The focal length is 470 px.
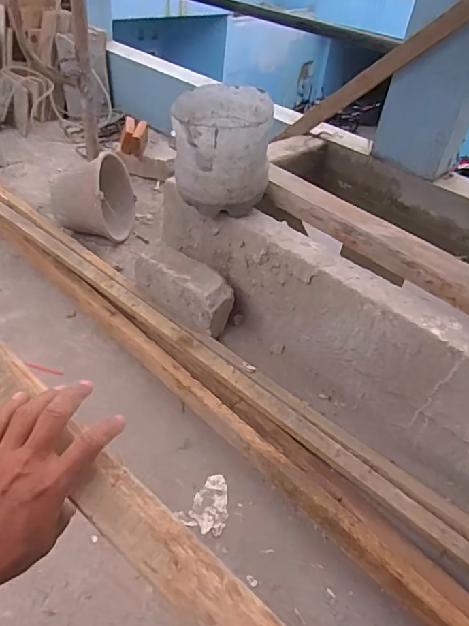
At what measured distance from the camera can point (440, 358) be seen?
0.98 metres

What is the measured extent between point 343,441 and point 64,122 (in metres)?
2.13

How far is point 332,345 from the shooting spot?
1.18 m

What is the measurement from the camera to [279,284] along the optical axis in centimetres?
121.0

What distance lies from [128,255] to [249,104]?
66.4cm

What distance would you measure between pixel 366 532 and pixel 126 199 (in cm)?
126.2

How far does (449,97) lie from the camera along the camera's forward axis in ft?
4.65

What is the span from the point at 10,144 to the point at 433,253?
1.95m

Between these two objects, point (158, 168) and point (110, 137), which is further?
point (110, 137)

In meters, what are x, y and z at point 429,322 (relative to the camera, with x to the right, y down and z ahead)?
(0.411, 0.020, 1.005)

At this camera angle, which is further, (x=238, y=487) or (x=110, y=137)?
(x=110, y=137)

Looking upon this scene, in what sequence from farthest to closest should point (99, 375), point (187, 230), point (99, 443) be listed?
point (187, 230), point (99, 375), point (99, 443)

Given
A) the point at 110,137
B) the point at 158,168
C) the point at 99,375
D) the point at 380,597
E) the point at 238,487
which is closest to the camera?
the point at 380,597

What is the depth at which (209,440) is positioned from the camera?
109.8cm

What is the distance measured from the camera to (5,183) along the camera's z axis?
6.050ft

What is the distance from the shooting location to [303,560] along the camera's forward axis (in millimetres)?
901

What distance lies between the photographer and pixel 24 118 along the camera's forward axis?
227.3 centimetres

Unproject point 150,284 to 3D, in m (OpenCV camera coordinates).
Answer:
(-0.237, -0.081, 1.333)

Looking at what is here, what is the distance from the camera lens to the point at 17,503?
1.195 feet

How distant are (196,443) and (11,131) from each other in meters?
1.94

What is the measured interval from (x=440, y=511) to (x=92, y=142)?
57.37 inches

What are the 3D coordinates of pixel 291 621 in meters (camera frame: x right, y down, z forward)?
(0.097, 0.525, 0.822)
